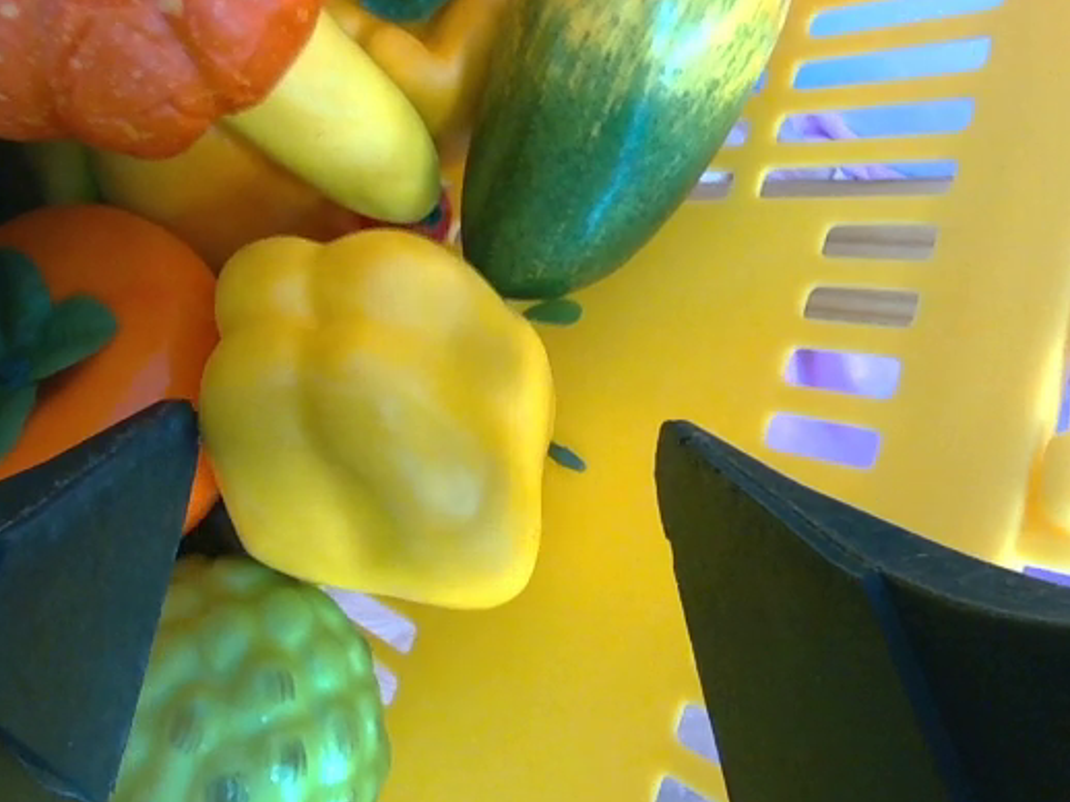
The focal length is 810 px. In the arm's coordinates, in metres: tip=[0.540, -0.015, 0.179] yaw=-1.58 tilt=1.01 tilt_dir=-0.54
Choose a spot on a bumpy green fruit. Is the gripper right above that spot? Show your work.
Bumpy green fruit: at (259, 703)
Where the gripper would land: (421, 428)
Gap right in the picture ≈ -0.018 m
Gap up in the picture ≈ -0.058 m
Picture right, in the arm's axes = (cos(yaw), sin(yaw)) = (cos(-1.58), sin(-1.58)) = (-0.009, -1.000)
Picture up, in the arm's axes = (-sin(yaw), cos(yaw)) = (1.000, -0.009)
Move = gap right × picture right + gap up × picture up = -0.018 × (-0.009, -1.000) + (-0.058) × (1.000, -0.009) = (-0.058, 0.019) m
New position = tip + move = (0.540, -0.015) + (-0.058, 0.019) = (0.482, 0.004) m
Length of the move = √((-0.058)² + 0.019²) = 0.061 m
Lined up (within 0.02 m)? 0.061 ≥ 0.02, so no
